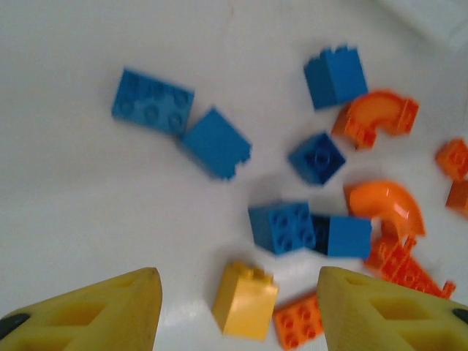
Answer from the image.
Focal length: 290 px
In standard image coordinates, where y grows downward, which of the blue brick located at (x=150, y=102) or the small yellow plastic brick located at (x=247, y=292) has the larger y value? the small yellow plastic brick
With x counting up from the image's left edge, would assigning the small yellow plastic brick located at (x=247, y=292)'s x to the blue brick located at (x=150, y=102) by mistake give an x that is too large or too small? too large
If you rotated this photo by 180 degrees, would the small yellow plastic brick located at (x=247, y=292) be the higher of the two, compared with the blue brick located at (x=150, y=102)? yes
If the arm adds an item to the right end of the row formed by the small yellow plastic brick located at (x=247, y=292) and the blue brick located at (x=150, y=102), which one does it go next to, the blue brick located at (x=150, y=102) or the small yellow plastic brick located at (x=247, y=292)? the small yellow plastic brick
